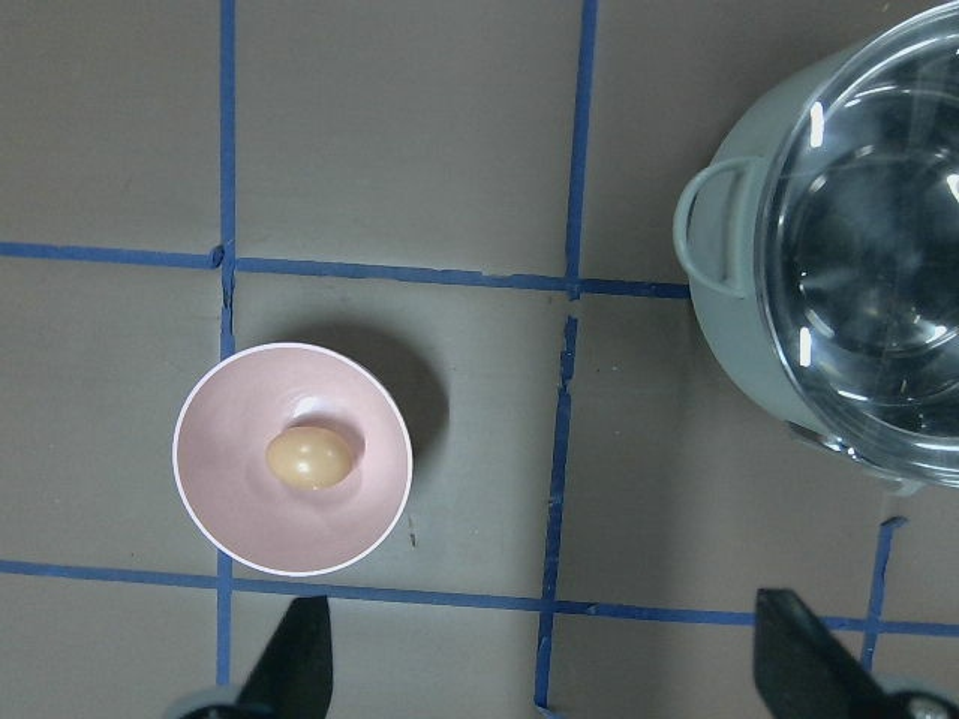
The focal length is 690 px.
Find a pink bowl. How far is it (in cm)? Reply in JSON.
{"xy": [274, 528], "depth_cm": 47.2}
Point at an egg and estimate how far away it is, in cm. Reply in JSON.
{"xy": [307, 457], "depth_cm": 46.1}
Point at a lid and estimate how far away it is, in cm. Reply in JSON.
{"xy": [857, 255], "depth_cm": 43.2}
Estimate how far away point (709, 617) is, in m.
0.51
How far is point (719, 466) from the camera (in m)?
0.50
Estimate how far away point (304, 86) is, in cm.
46.5
